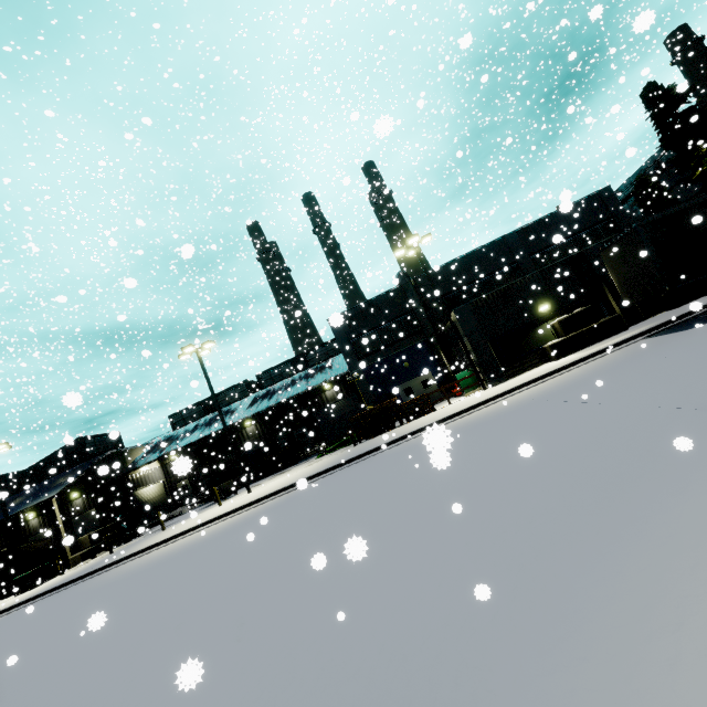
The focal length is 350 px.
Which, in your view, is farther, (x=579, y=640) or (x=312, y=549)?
(x=312, y=549)

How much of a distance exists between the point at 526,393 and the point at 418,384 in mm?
14655

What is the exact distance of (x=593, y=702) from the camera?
203 centimetres

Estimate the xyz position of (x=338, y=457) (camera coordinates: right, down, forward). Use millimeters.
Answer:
(-806, 5639, 19094)

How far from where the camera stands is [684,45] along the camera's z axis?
42281 mm

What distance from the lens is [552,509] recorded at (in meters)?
4.37

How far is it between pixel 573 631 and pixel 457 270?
95.1ft

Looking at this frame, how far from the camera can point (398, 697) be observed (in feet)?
8.74

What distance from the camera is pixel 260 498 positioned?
16906 millimetres

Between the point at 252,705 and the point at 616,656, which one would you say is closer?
the point at 616,656

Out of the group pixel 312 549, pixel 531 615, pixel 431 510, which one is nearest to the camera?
pixel 531 615

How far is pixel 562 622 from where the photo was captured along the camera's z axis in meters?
2.67

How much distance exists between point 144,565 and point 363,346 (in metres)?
20.3

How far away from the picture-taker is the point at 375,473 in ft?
38.7

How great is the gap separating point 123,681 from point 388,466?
8.30 metres

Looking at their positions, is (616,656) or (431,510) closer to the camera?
(616,656)

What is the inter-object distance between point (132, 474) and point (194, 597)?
3398cm

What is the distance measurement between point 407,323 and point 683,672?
2799 cm

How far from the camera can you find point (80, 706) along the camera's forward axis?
4750mm

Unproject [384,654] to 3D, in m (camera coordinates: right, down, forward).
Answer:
(0.28, 2.69, 3.16)

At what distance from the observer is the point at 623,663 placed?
2180 millimetres

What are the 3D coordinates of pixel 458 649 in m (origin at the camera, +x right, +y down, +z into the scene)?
(0.85, 2.38, 2.84)

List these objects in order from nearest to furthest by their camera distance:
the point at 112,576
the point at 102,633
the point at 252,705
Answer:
1. the point at 252,705
2. the point at 102,633
3. the point at 112,576
